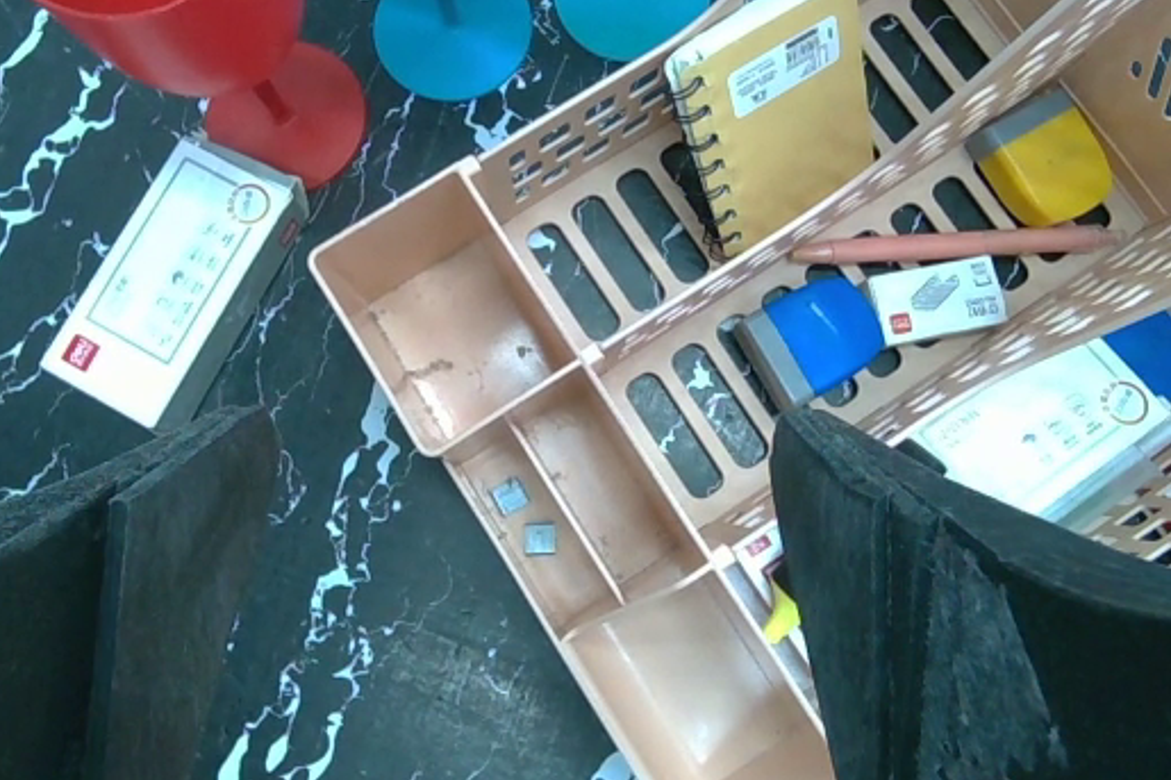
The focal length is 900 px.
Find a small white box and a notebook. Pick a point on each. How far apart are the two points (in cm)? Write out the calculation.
Small white box: at (155, 326), depth ≈ 36.1 cm
Notebook: at (767, 83), depth ≈ 34.0 cm
Gap across the image ≈ 26.0 cm
Depth gap = 36.1 - 34.0 = 2.1 cm
Distance = √(gap across the image² + depth gap²) = √(26.0² + 2.1²) = 26.1 cm
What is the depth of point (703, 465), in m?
0.384
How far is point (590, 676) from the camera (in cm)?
33.0
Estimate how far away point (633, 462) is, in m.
0.350
